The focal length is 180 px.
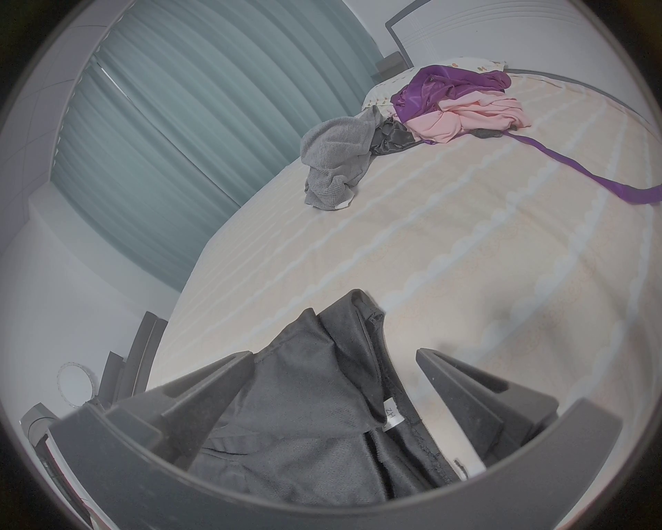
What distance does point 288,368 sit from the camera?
16.3 cm

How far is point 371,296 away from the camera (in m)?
0.176

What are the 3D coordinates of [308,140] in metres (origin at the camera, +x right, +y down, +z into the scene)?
(-0.049, -0.272, 0.339)

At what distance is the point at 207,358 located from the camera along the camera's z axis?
0.294 m

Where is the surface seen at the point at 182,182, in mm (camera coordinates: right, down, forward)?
(-1292, -720, 1189)

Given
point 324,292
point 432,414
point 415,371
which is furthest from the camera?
point 324,292

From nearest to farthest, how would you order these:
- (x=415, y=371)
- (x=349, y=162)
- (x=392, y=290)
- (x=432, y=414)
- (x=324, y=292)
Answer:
(x=432, y=414)
(x=415, y=371)
(x=392, y=290)
(x=324, y=292)
(x=349, y=162)

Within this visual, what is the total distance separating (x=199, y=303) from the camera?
0.508m

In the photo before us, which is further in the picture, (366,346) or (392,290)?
(392,290)

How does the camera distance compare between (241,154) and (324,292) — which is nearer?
(324,292)

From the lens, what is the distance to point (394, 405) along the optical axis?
0.350 feet

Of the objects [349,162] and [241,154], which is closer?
[349,162]

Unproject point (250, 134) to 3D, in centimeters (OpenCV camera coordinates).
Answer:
(-60.9, -99.3, 109.4)

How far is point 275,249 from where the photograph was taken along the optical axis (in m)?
0.368

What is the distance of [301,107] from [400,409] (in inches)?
62.61

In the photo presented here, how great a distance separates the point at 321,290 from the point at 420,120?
0.356 metres

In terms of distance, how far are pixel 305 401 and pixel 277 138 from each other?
1.544 metres

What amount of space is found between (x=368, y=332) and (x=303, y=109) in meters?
1.520

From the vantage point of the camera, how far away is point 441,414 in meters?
0.087

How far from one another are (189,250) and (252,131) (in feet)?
4.554

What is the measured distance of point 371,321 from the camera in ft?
0.495

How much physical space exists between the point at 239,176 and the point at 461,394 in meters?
1.679

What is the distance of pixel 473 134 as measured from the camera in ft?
0.697
